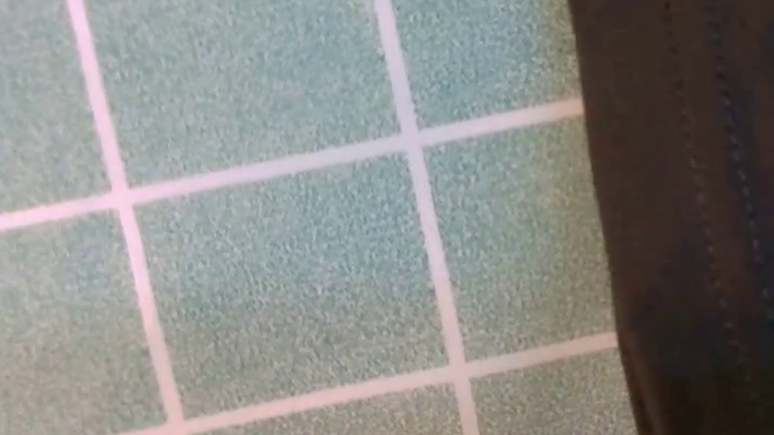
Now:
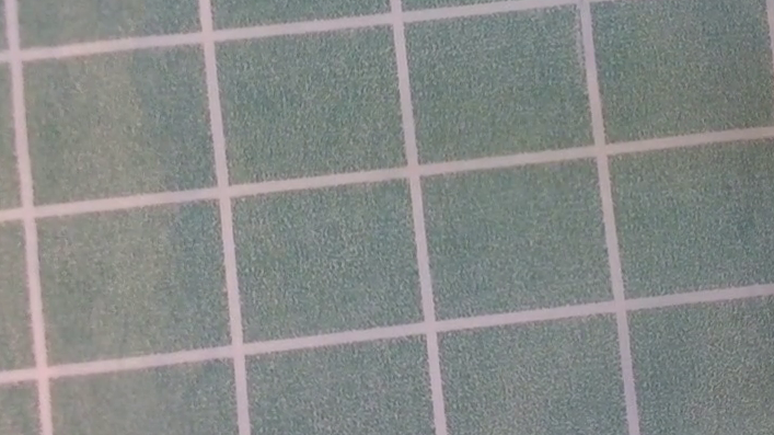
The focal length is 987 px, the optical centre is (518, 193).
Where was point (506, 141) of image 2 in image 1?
[262, 139]
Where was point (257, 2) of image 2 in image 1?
out of view
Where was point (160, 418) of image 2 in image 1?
out of view
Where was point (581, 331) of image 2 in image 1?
[406, 412]
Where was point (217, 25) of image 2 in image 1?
out of view
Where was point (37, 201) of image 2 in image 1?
out of view
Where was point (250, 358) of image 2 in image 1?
out of view
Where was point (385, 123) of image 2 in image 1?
[68, 126]
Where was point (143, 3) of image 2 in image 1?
out of view
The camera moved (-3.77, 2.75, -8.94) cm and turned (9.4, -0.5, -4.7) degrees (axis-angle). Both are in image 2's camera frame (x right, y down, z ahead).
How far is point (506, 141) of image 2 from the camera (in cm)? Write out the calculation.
Same point in image 1: (262, 139)
Lens distortion: small
Corrected for the turn = (262, 139) rotated by (-9.4, 0.5, 4.7) degrees = (269, 281)
Shift in x = 269 - 506 = -237 px
Pixels from centre = 269 - 518 = -249 px
Depth = (focal length × move right - pixels from centre × move ahead) / shift = (987 × (-3.77) - (-249) × (-8.94)) / (-237) = (-3720.99 - 2226.06) / (-237) = -5947.05 / (-237) = 25.1 cm
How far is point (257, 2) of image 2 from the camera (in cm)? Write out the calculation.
Same point in image 1: out of view, so can't triangulate
Depth by eye ≈ 25.2 cm
